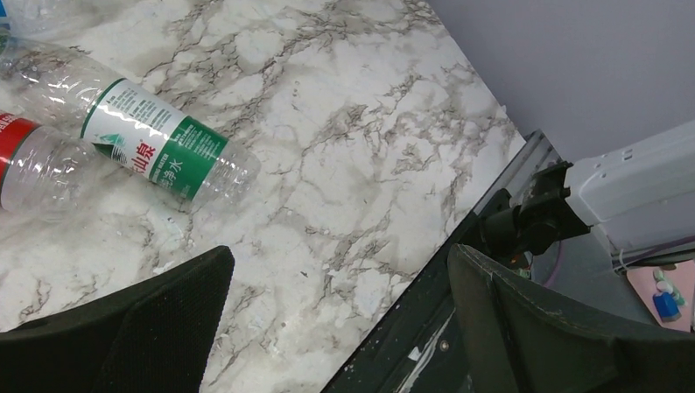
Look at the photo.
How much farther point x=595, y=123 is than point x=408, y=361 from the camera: 25 centimeters.
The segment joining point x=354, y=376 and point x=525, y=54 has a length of 61 centimeters.
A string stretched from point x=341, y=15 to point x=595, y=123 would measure 48 centimeters.
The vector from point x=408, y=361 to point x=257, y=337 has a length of 17 centimeters.
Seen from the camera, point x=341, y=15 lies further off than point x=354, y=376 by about 18 centimeters.
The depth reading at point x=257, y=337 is 34 centimeters.
